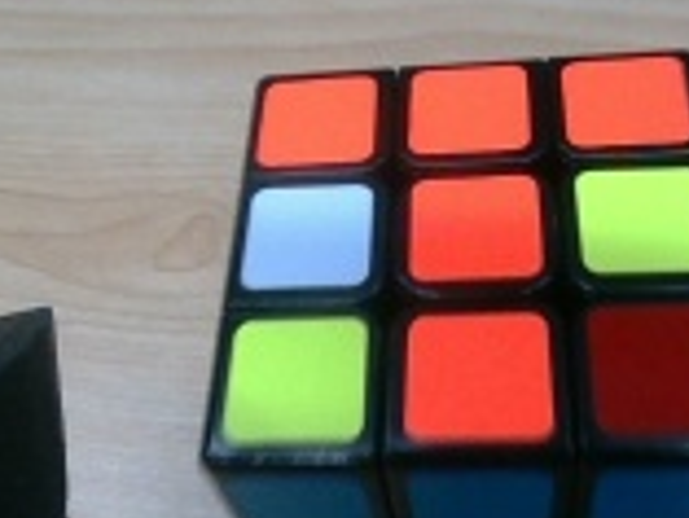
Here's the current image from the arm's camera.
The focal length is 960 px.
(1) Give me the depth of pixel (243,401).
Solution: 98 millimetres.
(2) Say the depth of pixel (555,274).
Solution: 103 millimetres.
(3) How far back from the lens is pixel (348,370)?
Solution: 99 millimetres.
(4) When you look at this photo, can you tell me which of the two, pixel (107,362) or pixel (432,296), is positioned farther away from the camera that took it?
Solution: Pixel (107,362).
